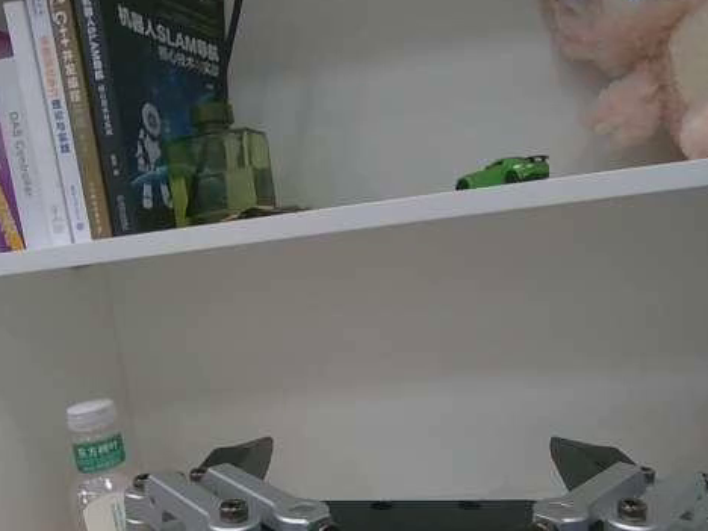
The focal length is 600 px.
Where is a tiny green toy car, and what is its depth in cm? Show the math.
Location: (504, 171)
Opposite edges: (459, 178), (548, 165)
Span in pixels = sqrt((548 - 459)^2 + (178 - 165)^2) = 90 px
Real span ≈ 7.6 cm
Distance from the camera = focal length * real span / span in pixels = 600 * 7.6 / 90 = 50.7 cm
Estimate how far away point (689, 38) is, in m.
0.515
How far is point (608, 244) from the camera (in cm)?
64.4
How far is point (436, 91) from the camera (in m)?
0.643
